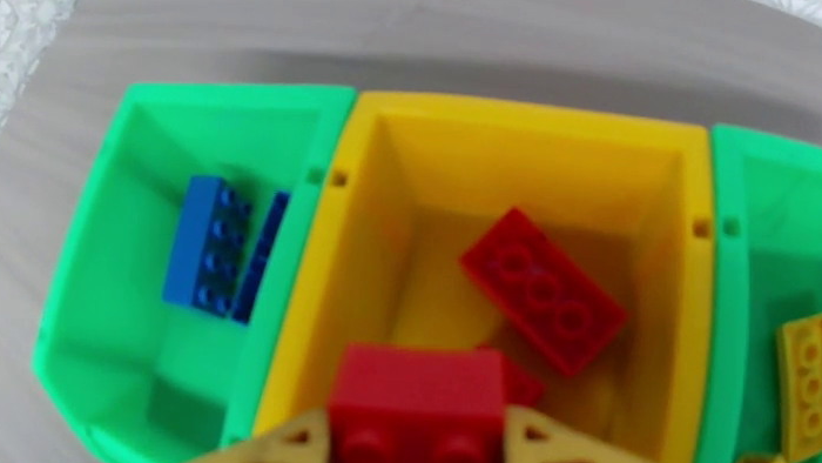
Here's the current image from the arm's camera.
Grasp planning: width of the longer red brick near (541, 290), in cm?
3.2 cm
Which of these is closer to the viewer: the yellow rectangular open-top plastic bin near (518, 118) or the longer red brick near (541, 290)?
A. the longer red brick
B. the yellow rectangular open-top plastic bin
B
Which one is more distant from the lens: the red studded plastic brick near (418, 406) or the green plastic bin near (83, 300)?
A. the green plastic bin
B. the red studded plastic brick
A
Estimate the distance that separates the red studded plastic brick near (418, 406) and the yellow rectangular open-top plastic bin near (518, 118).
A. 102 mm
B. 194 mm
A
